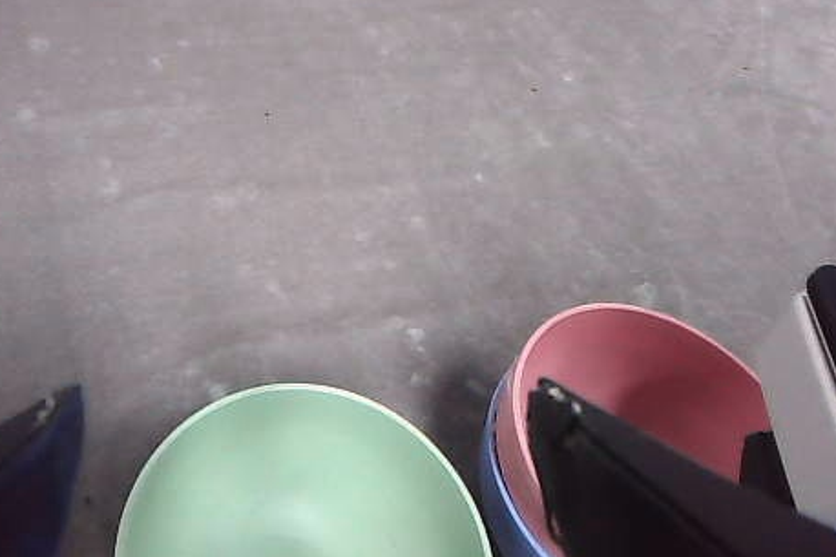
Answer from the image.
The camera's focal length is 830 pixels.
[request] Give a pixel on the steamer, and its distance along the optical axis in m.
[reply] not visible
[request] Fingertips to the red bowl near <641, 378>: how far? Round it.
[reply] around 0.33 meters
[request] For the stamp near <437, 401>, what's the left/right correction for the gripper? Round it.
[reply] not in this picture
[request] Where in the image can you see the blue bowl?
[reply] <513, 517>
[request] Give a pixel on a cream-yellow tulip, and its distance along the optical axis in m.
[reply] no cream-yellow tulip in this image
[request] Can you see the green bowl? Return a boolean.
[reply] true
